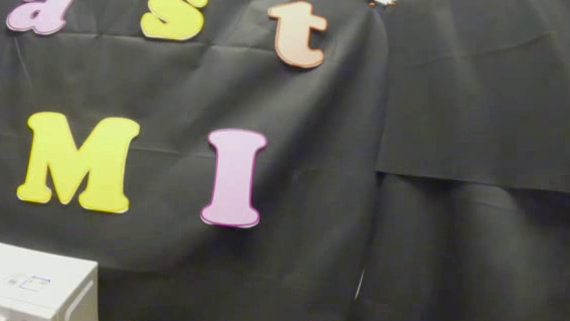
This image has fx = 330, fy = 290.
Seen from the camera, which is farther off, the spot at pixel (292, 112) or the spot at pixel (412, 316)? The spot at pixel (292, 112), it's more distant.
From the camera, how far is the spot at pixel (158, 101)? It's about 883 mm away.
What's the depth of the spot at pixel (38, 93) in this frame? 758 mm, roughly.
Compute the depth of the spot at pixel (61, 9) in camera coordinates. Looks like 769 mm.
How much larger is the depth of the spot at pixel (374, 285) than that of the spot at pixel (42, 300)? Roughly 536 mm farther from the camera.
How much distance lies between the spot at pixel (61, 9) and the spot at pixel (412, 316), point to point? The distance is about 1509 mm.
